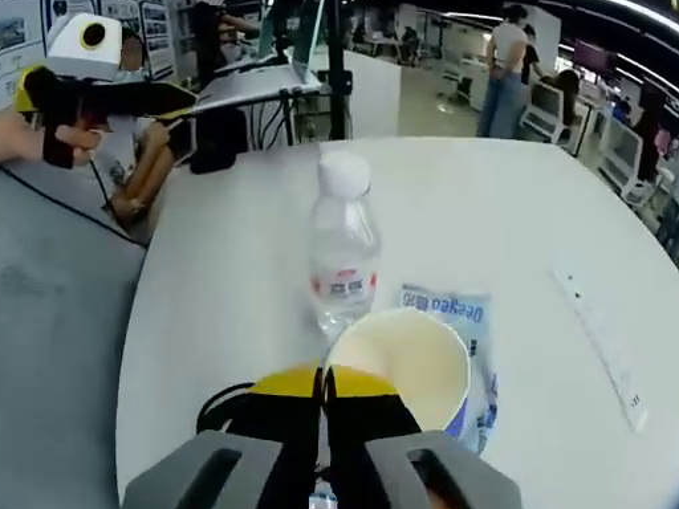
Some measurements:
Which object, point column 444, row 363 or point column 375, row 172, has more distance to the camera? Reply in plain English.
Between point column 444, row 363 and point column 375, row 172, the object deeper in the scene is point column 375, row 172.

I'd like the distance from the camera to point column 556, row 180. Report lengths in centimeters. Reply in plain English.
The z-distance from the camera to point column 556, row 180 is 53cm.

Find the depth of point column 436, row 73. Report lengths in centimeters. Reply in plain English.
Point column 436, row 73 sits 404cm from the camera.

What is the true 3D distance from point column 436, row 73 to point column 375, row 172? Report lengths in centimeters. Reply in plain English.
A straight line from point column 436, row 73 to point column 375, row 172 would be 500cm long.

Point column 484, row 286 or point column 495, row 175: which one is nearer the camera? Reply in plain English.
Between point column 495, row 175 and point column 484, row 286, the nearer to the camera turns out to be point column 484, row 286.

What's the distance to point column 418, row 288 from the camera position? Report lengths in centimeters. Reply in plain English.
Point column 418, row 288 appears at a camera distance of 29cm.

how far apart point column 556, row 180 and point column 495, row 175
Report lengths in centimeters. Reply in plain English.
The actual distance between point column 556, row 180 and point column 495, row 175 is close to 22cm.

